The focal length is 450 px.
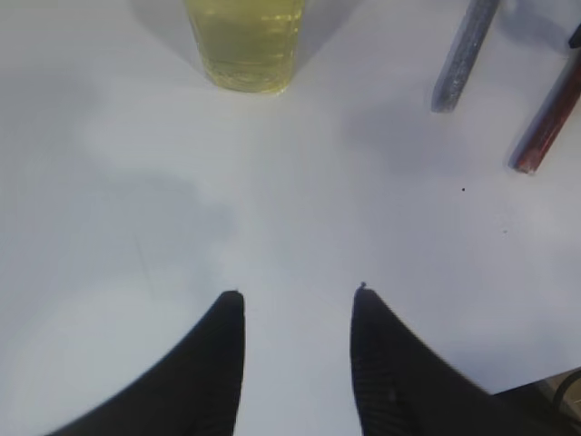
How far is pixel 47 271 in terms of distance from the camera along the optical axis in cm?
29.1

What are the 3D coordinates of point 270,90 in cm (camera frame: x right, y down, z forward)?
(-1.4, -7.8, 31.0)

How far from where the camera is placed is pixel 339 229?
30.8 cm

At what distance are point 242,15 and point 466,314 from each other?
0.789ft

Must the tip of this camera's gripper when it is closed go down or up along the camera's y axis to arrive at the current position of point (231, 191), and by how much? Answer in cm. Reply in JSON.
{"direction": "up", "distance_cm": 4.0}

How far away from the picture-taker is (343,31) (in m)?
0.320

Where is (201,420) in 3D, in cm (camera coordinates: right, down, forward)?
(-1.3, 3.3, 6.9)

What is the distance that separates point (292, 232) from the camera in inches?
12.04

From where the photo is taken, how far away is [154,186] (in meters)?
0.301

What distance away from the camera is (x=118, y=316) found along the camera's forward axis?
0.293 metres

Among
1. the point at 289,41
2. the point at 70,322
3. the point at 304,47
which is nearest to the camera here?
the point at 289,41

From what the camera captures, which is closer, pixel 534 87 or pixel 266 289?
pixel 266 289

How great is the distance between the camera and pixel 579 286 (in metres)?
0.317

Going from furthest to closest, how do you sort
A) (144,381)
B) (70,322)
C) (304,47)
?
(304,47), (70,322), (144,381)

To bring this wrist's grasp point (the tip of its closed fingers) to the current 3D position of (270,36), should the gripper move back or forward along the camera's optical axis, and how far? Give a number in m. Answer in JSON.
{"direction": "forward", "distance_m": 0.112}

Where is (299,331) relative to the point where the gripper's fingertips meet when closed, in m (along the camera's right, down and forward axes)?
(0.004, 0.054, 0.181)

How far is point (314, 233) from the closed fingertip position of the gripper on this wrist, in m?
0.187

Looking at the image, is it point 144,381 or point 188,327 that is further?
point 188,327

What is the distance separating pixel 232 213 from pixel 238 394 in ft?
0.662

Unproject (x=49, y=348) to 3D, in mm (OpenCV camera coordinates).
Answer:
(-154, 93, 288)

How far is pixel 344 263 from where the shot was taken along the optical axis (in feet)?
1.006

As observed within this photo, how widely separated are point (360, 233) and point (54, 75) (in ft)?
0.763

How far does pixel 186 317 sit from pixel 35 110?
0.170 m

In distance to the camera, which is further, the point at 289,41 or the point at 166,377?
the point at 289,41

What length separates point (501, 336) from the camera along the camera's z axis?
31.1 centimetres

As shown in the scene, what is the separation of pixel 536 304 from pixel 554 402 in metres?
0.098

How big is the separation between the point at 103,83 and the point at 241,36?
0.408 feet
